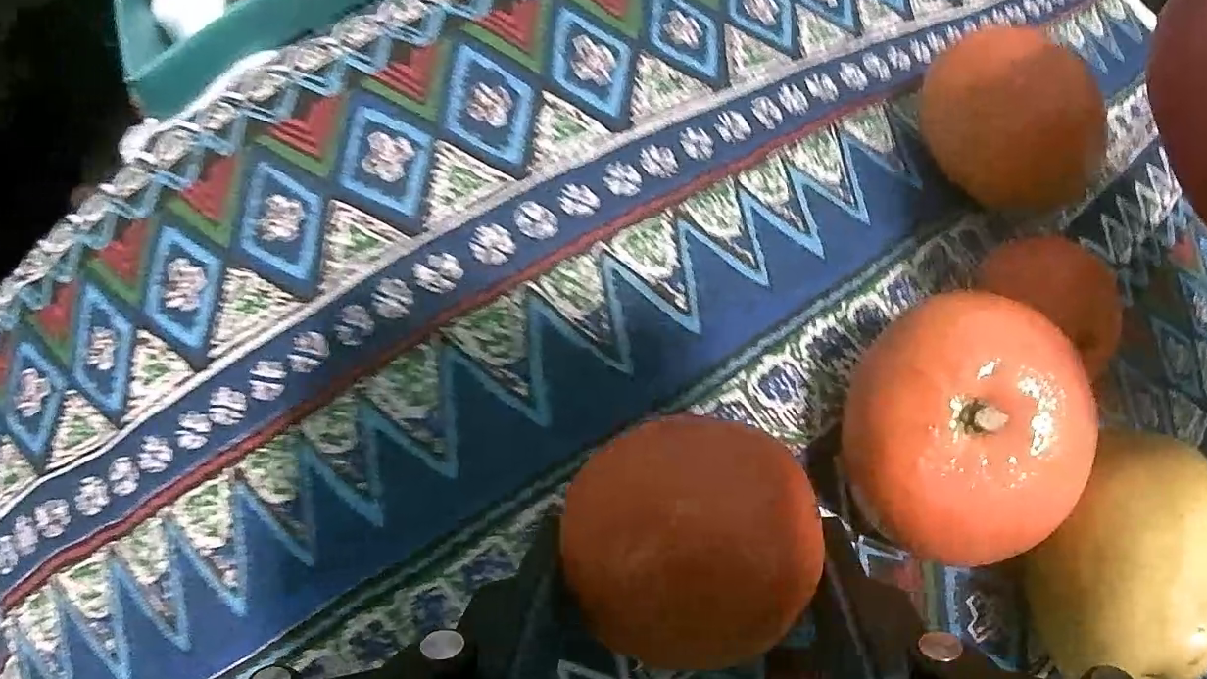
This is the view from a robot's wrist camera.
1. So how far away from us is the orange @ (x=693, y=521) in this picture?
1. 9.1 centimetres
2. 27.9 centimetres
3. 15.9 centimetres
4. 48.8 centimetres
1
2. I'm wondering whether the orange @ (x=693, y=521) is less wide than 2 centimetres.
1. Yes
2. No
2
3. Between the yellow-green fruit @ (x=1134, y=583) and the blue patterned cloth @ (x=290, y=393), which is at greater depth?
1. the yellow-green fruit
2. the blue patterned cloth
2
